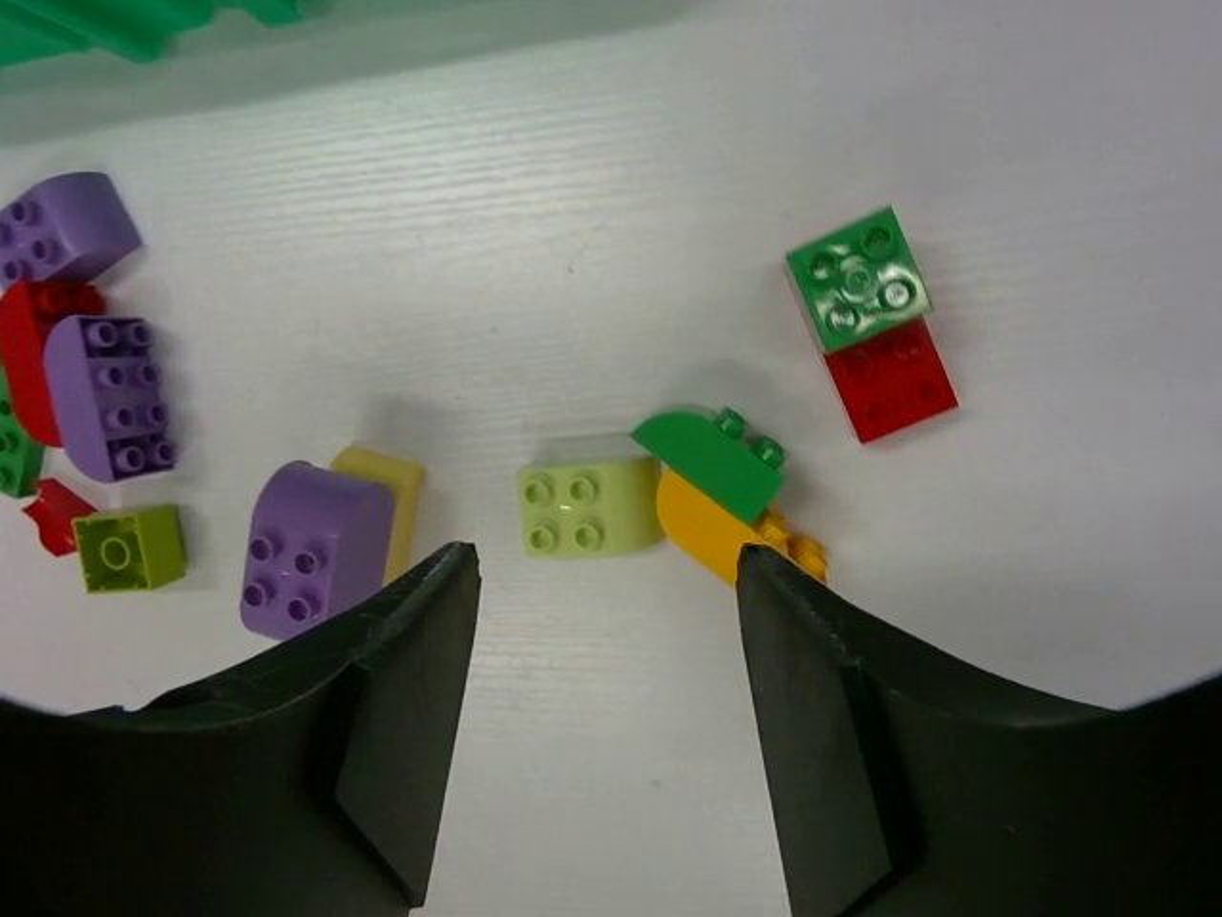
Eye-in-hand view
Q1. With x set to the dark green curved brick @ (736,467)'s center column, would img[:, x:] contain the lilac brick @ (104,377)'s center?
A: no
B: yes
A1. A

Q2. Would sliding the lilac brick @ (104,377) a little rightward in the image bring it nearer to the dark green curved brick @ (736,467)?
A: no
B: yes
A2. B

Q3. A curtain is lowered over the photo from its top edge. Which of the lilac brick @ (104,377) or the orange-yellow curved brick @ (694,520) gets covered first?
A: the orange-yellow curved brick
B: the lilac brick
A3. B

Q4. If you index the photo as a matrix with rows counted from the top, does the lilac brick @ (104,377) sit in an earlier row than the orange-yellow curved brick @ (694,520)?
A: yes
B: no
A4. A

